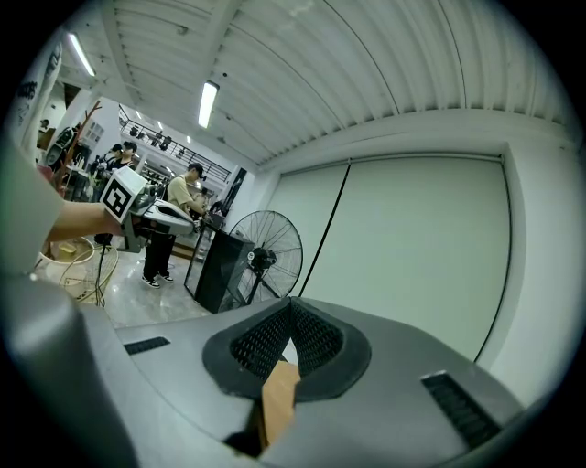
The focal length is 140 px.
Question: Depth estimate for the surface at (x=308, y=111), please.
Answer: Somewhere near 1.44 metres.

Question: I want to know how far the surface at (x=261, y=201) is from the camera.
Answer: It's roughly 2.81 metres from the lens.

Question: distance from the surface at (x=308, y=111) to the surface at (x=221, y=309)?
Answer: About 2.76 metres, straight-line.

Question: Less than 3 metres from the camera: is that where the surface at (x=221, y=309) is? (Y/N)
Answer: Y

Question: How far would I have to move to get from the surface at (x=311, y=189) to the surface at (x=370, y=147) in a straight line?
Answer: About 0.99 metres apart.

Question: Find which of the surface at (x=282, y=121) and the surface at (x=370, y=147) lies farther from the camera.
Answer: The surface at (x=282, y=121) is further.

